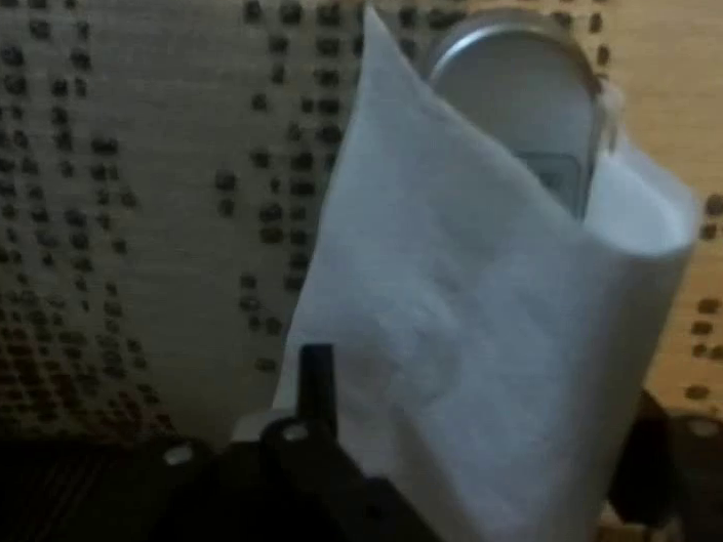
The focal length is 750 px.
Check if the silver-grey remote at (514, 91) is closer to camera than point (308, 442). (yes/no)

No

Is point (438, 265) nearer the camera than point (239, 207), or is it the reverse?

Point (438, 265)

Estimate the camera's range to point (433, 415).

15 cm

